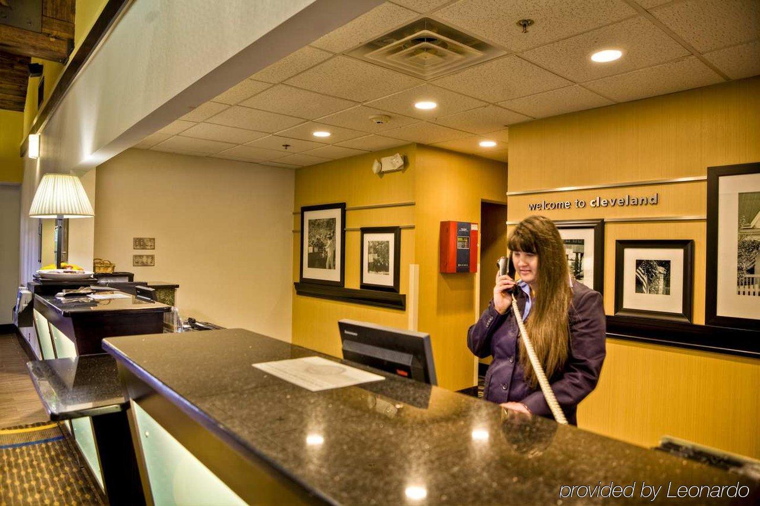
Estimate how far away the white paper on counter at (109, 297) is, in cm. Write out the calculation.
Edges: (88, 296), (131, 296)
Actual span ≈ 33.0 cm
Apparent span = 131 - 88 = 43 px
Focal length ≈ 510 px
Distance from the camera = focal length · actual span / apparent span = 510 · 33.0 / 43 = 391.4 cm
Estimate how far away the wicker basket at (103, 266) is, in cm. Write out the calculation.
Edges: (93, 265), (115, 265)
Actual span ≈ 26.7 cm
Apparent span = 115 - 93 = 22 px
Distance from the camera = focal length · actual span / apparent span = 510 · 26.7 / 22 = 619.0 cm
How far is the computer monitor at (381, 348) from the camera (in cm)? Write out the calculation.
Edges: (341, 343), (433, 359)
Actual span ≈ 31.3 cm
Apparent span = √((433 - 341)² + (359 - 343)²) = 93 px
Distance from the camera = focal length · actual span / apparent span = 510 · 31.3 / 93 = 171.6 cm
